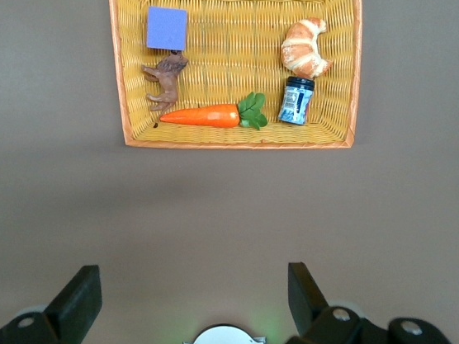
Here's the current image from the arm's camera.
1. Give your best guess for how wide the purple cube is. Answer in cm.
6cm
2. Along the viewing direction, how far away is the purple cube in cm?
50cm
